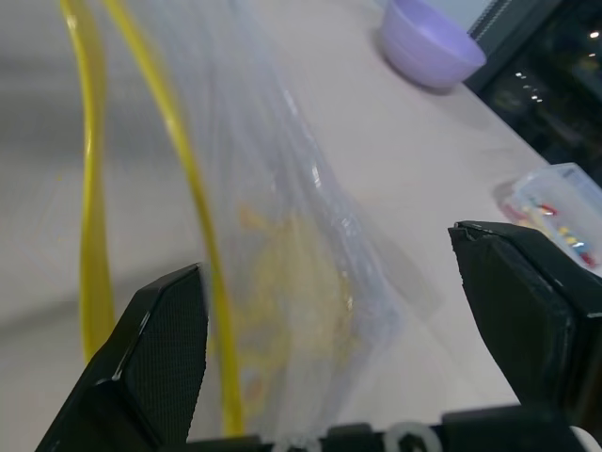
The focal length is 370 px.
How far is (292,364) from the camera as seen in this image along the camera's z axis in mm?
167

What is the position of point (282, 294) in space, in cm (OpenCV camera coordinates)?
(-0.6, 3.4, 18.6)

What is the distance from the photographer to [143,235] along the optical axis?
0.162 metres

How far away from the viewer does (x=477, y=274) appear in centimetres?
8.7

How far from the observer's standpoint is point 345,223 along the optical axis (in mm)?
238

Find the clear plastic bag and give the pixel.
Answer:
[283,283]

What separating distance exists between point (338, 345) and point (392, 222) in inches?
4.45

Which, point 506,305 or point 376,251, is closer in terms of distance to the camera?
point 506,305

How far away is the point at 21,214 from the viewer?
0.141m

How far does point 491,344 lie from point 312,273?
126mm

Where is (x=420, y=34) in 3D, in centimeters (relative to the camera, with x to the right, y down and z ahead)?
(12.9, -19.8, 38.1)

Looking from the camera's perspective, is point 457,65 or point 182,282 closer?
point 182,282

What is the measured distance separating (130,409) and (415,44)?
0.426m

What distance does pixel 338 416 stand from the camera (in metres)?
0.163

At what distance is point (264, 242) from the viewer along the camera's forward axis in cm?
19.6

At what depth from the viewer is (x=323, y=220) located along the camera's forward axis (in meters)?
0.227

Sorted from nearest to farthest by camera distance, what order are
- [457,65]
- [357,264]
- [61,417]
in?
[61,417], [357,264], [457,65]

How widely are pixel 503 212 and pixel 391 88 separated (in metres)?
0.181
